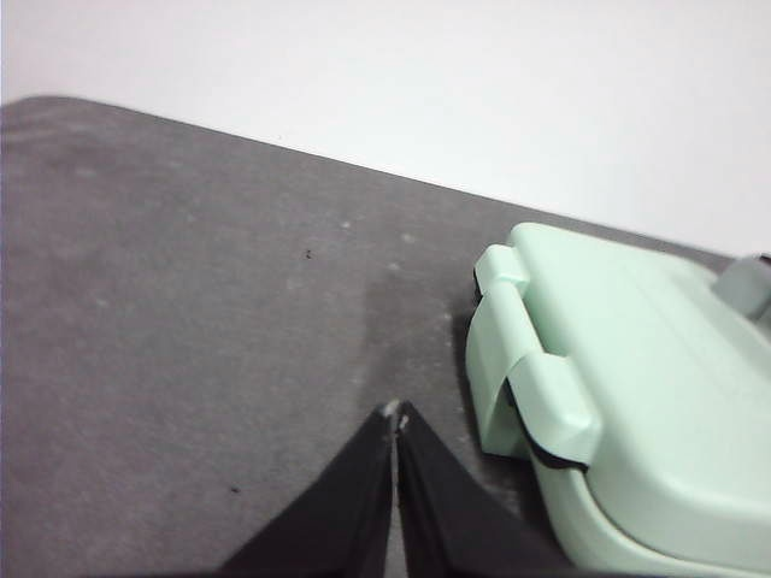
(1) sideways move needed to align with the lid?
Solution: right 4.4 inches
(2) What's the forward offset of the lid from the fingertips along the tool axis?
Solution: 4.5 inches
